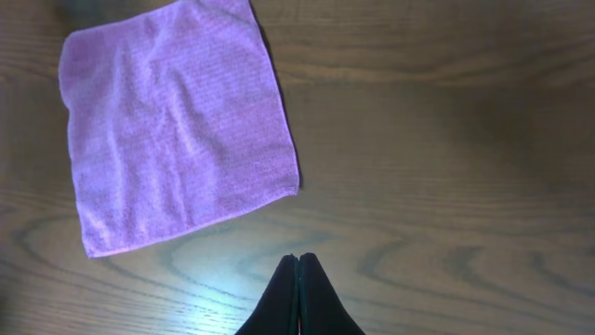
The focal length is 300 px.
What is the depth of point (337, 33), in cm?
37.3
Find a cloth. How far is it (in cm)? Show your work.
Position in the image: (180, 145)
Edges: (69, 150), (278, 90)
Size in the image = sqrt((278 - 69)^2 + (150 - 90)^2) = 217 px
Real size ≈ 29.1 cm
Distance = focal length * real size / size in the image = 300 * 29.1 / 217 = 40.2 cm
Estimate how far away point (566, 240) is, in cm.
30.6
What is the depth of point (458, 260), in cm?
31.7
